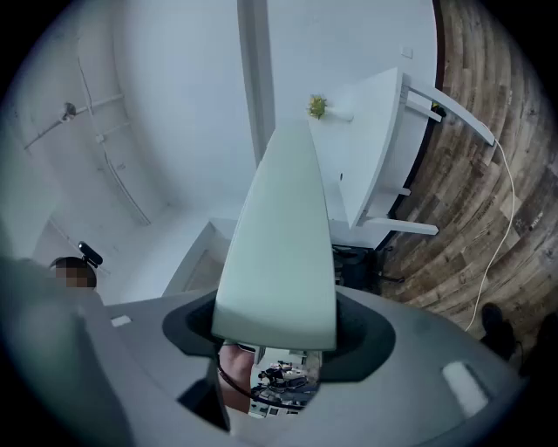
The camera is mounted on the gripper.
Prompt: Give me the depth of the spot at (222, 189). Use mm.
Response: 1354

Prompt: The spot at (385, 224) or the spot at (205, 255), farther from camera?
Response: spot at (205, 255)

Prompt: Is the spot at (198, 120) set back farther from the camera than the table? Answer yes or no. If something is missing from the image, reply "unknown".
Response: yes

